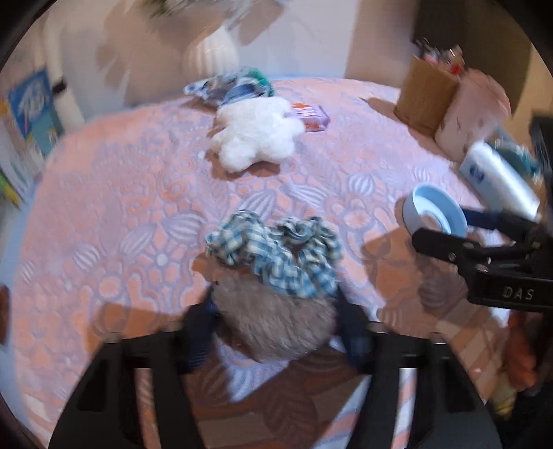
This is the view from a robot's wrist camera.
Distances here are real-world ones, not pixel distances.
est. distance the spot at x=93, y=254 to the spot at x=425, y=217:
292 mm
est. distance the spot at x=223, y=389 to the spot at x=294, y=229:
101 mm
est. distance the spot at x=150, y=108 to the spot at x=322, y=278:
347 mm
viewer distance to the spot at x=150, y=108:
256 mm
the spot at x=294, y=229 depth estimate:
123 mm
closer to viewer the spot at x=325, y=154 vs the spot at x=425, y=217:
The spot at x=425, y=217
